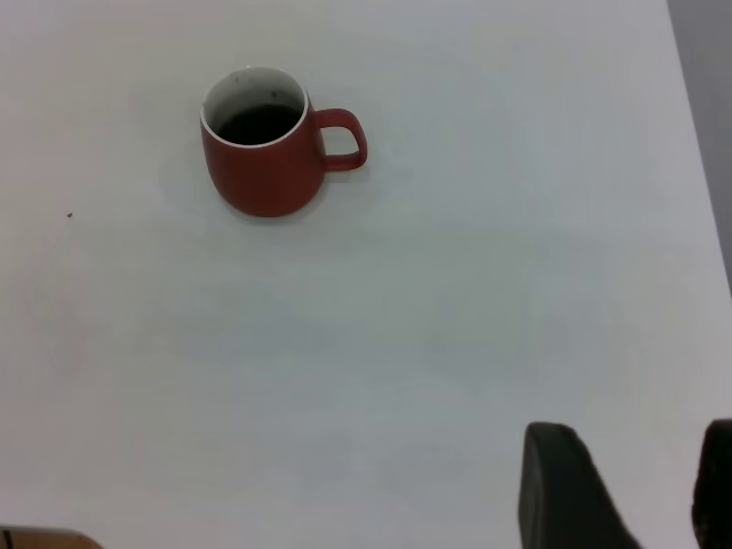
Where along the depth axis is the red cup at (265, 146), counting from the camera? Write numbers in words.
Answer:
forty-eight centimetres
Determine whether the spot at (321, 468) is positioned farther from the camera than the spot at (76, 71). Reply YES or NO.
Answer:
NO
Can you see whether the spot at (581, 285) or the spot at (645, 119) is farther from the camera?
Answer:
the spot at (645, 119)
